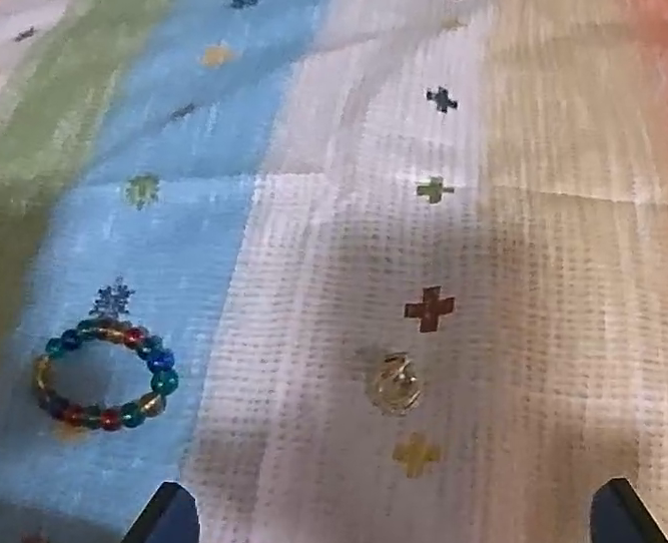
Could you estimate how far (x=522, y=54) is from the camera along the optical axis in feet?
1.02

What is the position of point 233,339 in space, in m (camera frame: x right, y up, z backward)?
(-0.039, -0.026, -0.238)

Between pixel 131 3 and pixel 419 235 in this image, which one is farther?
pixel 131 3

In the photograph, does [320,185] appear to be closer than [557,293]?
No

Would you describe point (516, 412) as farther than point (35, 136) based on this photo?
No

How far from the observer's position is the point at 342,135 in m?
0.29

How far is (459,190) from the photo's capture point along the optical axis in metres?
0.26

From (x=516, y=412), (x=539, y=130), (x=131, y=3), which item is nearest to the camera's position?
(x=516, y=412)

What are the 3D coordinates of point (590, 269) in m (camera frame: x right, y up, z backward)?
(0.101, 0.002, -0.229)

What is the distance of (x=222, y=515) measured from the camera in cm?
20.0

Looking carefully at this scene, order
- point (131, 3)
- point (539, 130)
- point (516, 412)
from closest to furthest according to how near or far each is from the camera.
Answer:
point (516, 412), point (539, 130), point (131, 3)

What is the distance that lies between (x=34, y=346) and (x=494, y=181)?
21.7 centimetres

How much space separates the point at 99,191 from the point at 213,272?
92 millimetres

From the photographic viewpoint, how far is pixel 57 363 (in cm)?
24.9

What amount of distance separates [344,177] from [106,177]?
0.13m

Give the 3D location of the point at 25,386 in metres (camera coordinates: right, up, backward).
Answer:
(-0.137, -0.047, -0.245)

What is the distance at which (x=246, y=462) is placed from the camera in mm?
209

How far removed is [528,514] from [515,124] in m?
0.18

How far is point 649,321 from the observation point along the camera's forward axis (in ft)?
0.70

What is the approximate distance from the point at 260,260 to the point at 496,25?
0.634 ft

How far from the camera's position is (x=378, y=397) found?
214mm

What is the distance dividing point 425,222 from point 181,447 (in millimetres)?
132

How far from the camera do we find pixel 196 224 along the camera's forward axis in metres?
0.28
